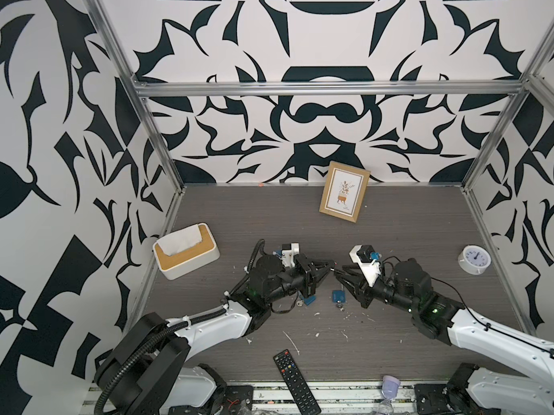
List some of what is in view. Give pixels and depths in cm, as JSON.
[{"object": "purple hourglass", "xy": [390, 383], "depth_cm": 75.5}, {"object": "wooden picture frame", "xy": [345, 188], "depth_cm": 109.0}, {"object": "small blue padlock", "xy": [337, 295], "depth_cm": 92.9}, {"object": "black remote control", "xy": [297, 386], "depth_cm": 76.5}, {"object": "white alarm clock", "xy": [474, 259], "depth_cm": 100.1}, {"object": "white tissue box", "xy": [183, 252], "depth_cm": 97.2}]
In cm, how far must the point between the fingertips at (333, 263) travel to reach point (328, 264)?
1.4
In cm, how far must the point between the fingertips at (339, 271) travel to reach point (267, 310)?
21.0
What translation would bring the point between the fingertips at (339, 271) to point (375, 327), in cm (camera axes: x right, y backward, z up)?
11.5, -10.9, -18.1
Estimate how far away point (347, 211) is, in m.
1.113
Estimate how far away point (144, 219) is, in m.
1.025
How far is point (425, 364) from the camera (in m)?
0.819
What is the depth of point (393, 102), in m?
1.020
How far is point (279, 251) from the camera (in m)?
0.797
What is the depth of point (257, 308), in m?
0.649
